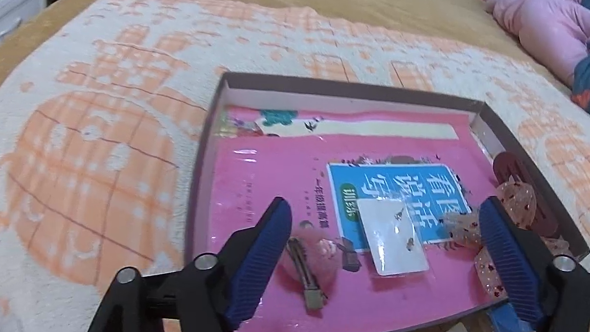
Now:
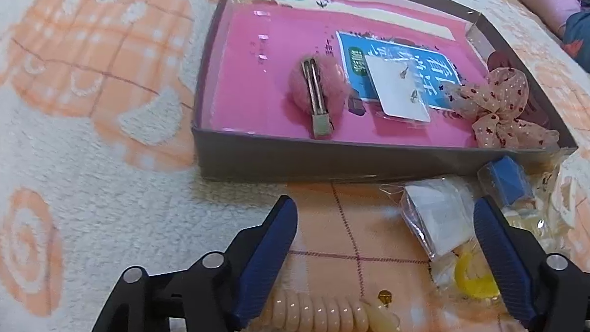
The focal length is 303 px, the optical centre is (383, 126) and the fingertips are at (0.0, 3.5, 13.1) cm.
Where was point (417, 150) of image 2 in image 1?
[412, 329]
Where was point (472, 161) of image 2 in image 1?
[471, 314]
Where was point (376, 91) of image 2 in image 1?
[370, 246]
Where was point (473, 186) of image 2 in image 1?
[473, 330]
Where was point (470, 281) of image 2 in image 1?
out of view
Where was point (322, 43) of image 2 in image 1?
[311, 185]
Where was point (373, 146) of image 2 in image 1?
out of view
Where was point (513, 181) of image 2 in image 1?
[513, 327]
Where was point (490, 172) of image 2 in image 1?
[490, 319]
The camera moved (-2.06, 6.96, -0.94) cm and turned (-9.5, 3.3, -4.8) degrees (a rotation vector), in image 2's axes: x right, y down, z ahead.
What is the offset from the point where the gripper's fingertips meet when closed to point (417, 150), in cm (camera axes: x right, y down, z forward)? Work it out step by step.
Same point in image 1: (412, 329)
Lens distortion: too large to triangulate
Estimated depth ~ 15.2 cm
Right of the camera = (x - centre x) * depth / focal length = (417 - 383) * 15.2 / 303 = 1.7 cm
Down from the camera = (y - centre y) * depth / focal length = (150 - 126) * 15.2 / 303 = 1.2 cm
Offset = (right, down, depth) - fingertips = (1.7, 1.2, 15.2) - (0.0, 3.5, 13.1) = (1.7, -2.3, 2.1) cm
If I closed now, would that point be between the fingertips? no
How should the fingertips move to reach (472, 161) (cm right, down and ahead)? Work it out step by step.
Same point in image 1: (471, 314)
Lens distortion: too large to triangulate
Estimated depth ~ 18.1 cm
Right of the camera ~ 5.5 cm
Down from the camera ~ 2.2 cm
Offset = (right, down, depth) - fingertips = (5.5, 2.2, 18.1) - (0.0, 3.5, 13.1) = (5.5, -1.3, 5.0) cm
If I closed now, would that point be between the fingertips? no
